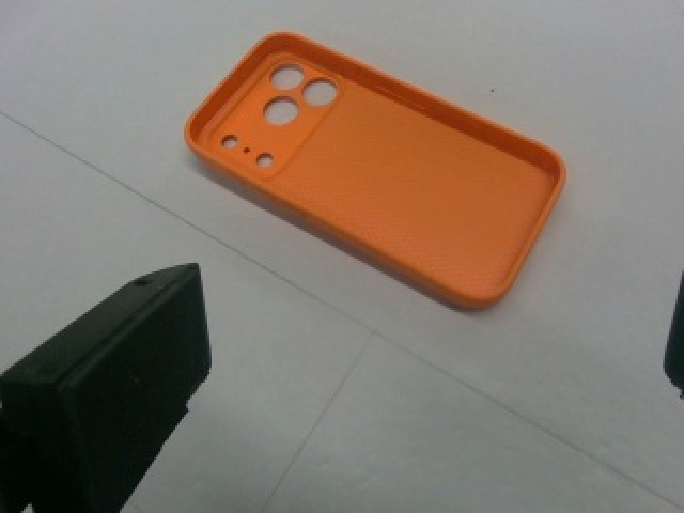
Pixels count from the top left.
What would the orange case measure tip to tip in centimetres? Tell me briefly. 15.6 centimeters, roughly.
